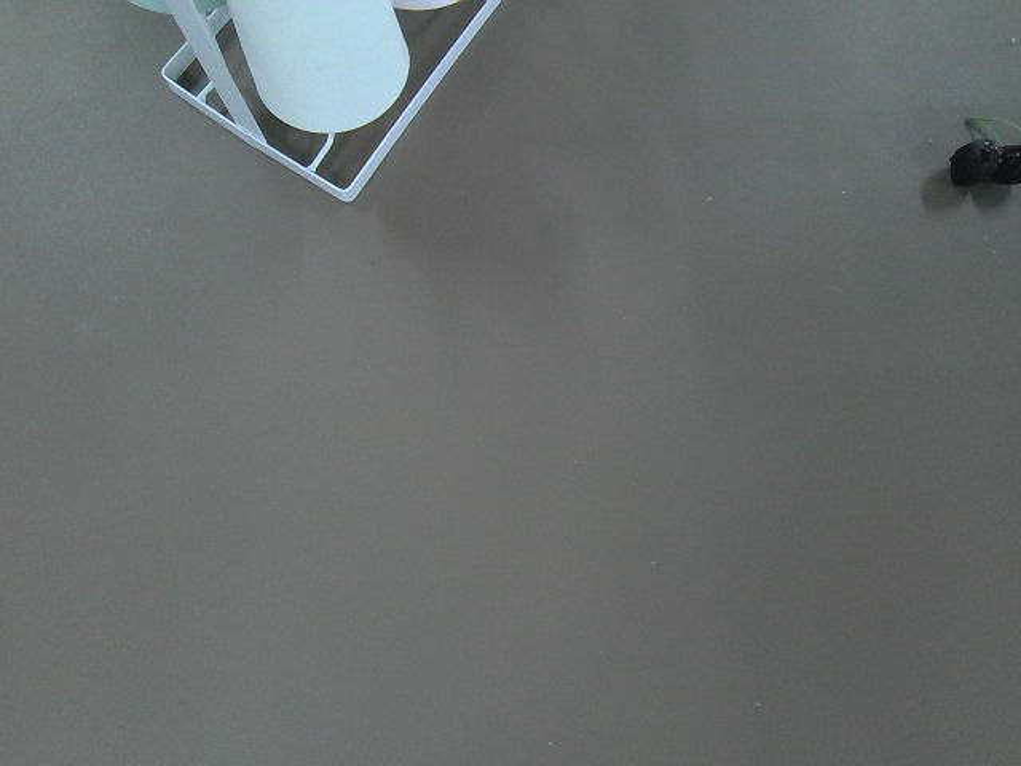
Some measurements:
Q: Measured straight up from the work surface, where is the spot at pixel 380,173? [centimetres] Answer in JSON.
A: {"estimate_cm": 0.0}
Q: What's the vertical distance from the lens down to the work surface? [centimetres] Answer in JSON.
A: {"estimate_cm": 41.6}
